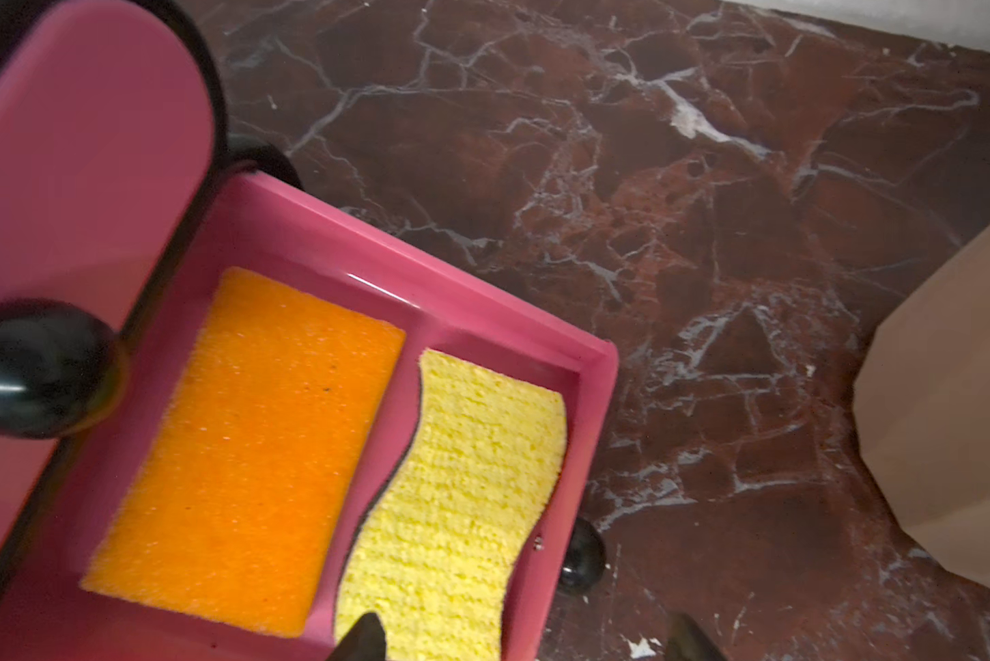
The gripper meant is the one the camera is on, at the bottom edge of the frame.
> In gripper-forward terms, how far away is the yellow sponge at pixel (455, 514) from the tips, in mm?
80 millimeters along the approach axis.
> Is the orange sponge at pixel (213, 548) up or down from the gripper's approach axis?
For pointing at the orange sponge at pixel (213, 548), the required vertical shift in the gripper's own frame is down.
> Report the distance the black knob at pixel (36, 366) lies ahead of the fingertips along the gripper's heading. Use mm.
That'd be 28 millimeters.
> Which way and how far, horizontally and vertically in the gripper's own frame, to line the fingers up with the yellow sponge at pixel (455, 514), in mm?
It's 27 millimeters to the left and 43 millimeters down.
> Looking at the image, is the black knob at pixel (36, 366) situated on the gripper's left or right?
Left for the black knob at pixel (36, 366).
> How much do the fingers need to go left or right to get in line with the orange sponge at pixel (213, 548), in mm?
112 millimeters to the left, roughly.
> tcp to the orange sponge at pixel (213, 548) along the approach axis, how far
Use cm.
Roughly 5.9 centimeters ahead of the tips.
